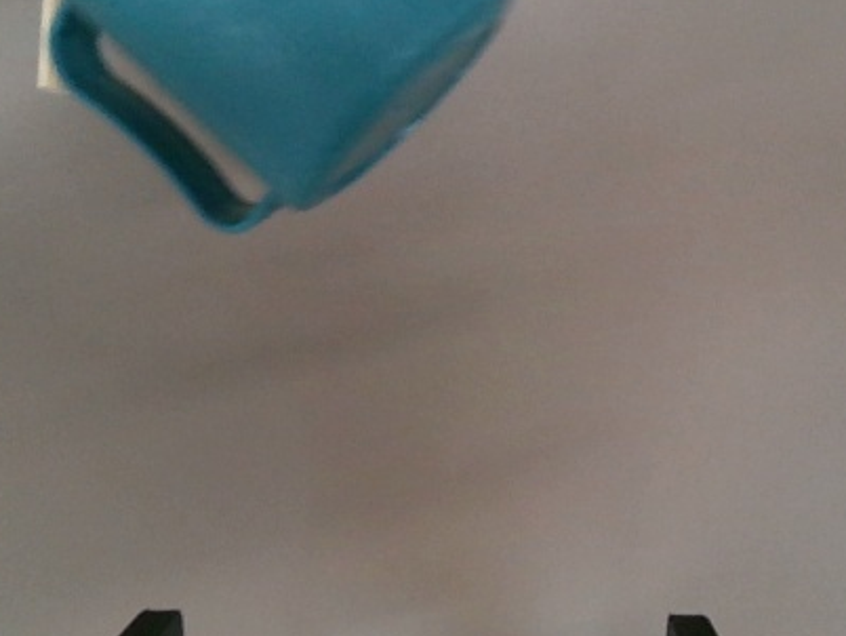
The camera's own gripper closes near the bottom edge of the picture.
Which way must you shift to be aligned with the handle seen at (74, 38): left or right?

left

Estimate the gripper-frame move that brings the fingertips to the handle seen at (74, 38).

12.0 cm left; 14.4 cm up; 10.9 cm forward

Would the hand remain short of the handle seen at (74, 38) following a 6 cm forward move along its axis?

yes

